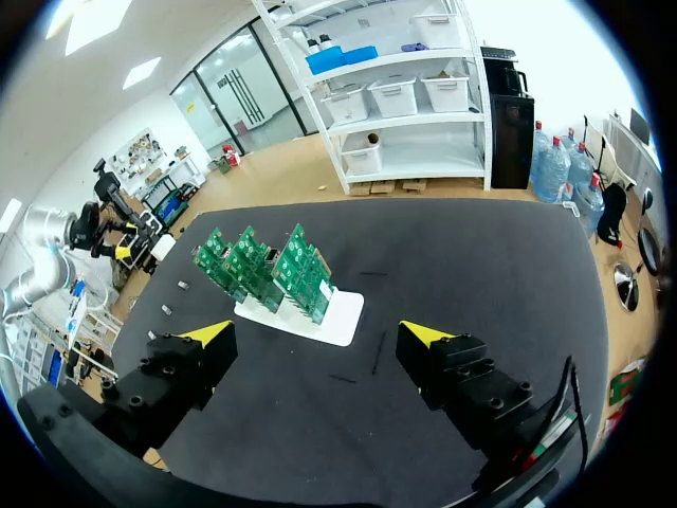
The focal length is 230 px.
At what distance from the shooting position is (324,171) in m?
2.23

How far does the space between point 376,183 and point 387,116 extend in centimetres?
59.4

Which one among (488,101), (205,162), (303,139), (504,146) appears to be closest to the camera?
(488,101)

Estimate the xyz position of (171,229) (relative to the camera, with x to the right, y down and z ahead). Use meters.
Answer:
(-2.417, -0.274, 2.946)

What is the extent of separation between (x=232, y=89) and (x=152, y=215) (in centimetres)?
249.1

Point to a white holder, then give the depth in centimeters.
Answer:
(341, 321), 29.5 centimeters

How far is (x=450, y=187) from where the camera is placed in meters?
1.42

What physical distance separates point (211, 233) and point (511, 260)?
2.446ft

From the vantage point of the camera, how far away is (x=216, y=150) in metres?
4.09

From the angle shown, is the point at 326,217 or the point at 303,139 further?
the point at 303,139

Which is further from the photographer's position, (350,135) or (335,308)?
(350,135)

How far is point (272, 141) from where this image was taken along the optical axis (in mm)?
3674

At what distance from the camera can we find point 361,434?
18.2 cm

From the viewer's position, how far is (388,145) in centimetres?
179.1

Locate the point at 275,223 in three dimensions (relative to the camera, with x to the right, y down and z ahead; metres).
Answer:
(-0.117, -0.054, 0.525)

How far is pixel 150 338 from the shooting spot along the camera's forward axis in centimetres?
41.3

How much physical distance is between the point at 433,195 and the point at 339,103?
912 mm

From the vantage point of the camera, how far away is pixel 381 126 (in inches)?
48.59
